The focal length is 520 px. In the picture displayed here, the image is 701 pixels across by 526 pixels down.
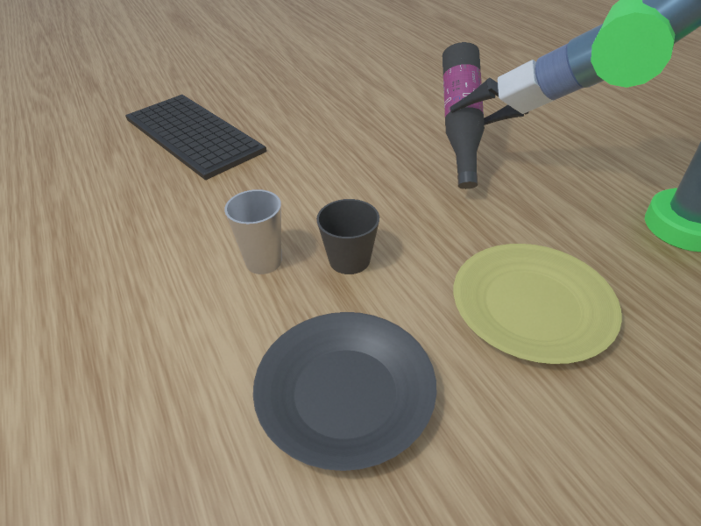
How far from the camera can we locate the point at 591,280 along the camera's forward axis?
0.67m

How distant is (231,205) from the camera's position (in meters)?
0.68

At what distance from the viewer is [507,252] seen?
713 millimetres

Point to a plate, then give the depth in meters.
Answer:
[537,303], 0.656 meters

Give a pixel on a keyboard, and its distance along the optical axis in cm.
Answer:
[195,136], 96.0 cm

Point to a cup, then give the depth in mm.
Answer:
(348, 224), 727 mm

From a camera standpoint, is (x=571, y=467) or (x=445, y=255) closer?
(x=571, y=467)

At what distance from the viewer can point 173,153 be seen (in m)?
0.94

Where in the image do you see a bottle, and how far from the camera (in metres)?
(467,117), 0.787 metres

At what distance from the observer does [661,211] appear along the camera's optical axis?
735mm

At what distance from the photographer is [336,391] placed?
1.873 ft

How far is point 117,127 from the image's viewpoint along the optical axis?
1.03 m

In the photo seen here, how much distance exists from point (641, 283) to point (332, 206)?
424 millimetres

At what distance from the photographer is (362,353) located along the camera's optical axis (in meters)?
0.61

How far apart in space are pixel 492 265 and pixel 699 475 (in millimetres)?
320

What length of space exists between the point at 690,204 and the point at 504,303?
0.30 meters

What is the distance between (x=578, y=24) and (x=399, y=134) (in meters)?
0.76

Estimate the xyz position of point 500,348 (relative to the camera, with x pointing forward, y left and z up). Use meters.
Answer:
(0.591, -0.172, -0.098)

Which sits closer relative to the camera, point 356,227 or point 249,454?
point 249,454

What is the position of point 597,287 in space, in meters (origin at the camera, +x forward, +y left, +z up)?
(0.661, -0.317, -0.031)
